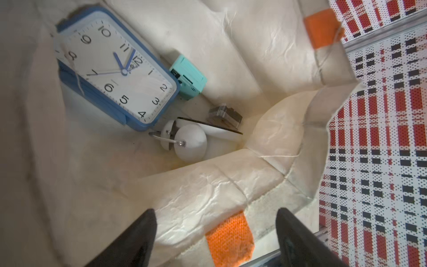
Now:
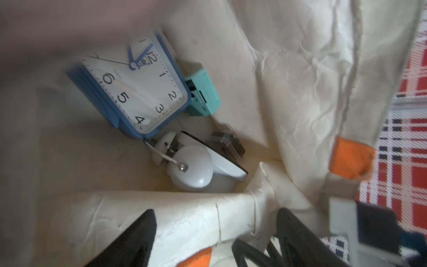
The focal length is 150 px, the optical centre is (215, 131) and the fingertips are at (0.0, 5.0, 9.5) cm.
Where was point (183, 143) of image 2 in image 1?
[179, 126]
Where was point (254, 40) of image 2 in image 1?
[213, 4]
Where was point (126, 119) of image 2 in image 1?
[131, 115]
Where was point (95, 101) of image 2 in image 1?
[104, 108]
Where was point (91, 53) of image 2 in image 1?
[90, 71]
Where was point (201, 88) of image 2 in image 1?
[184, 72]
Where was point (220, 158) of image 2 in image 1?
[213, 129]
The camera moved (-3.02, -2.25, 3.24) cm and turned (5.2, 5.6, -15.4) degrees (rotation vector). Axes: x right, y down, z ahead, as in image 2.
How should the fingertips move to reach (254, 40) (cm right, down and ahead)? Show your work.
Same point in image 1: (213, 4)
Lens distortion: small
With the camera's turn undone = (213, 4) rotated by (-5.2, -5.6, 15.4) degrees = (229, 28)
Disparity in x = 229 − 254 = -25 px
Pixels from centre = 229 − 215 = 14 px
Depth = (focal length × move right − pixels from centre × move ahead) / disparity = (150 × (-3.02) − 14 × 3.24) / (-25) = (-453 − 45.36) / (-25) = -498.36 / (-25) = 19.9 cm
Right of the camera ≈ 5.1 cm
Down from the camera ≈ -11.3 cm
From the fingertips = (right, down, depth) − fingertips = (5.1, -11.3, 19.9) − (0.0, 5.0, 9.5) = (5.1, -16.3, 10.4) cm
Would closing now pinch that exact spot? no
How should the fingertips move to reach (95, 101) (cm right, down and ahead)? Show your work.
Same point in image 1: (104, 108)
Lens distortion: small
With the camera's turn undone = (104, 108) rotated by (-5.2, -5.6, 15.4) degrees = (91, 88)
Disparity in y = 88 − 101 = -13 px
Pixels from centre = 88 − 131 = -43 px
Depth = (focal length × move down − pixels from centre × move ahead) / disparity = (150 × (-2.25) − (-43) × 3.24) / (-13) = (-337.5 − (-139.32)) / (-13) = -198.18 / (-13) = 15.2 cm
Right of the camera ≈ -12.2 cm
Down from the camera ≈ -2.9 cm
From the fingertips = (right, down, depth) − fingertips = (-12.2, -2.9, 15.2) − (0.0, 5.0, 9.5) = (-12.2, -7.9, 5.7) cm
Would closing now pinch that exact spot? no
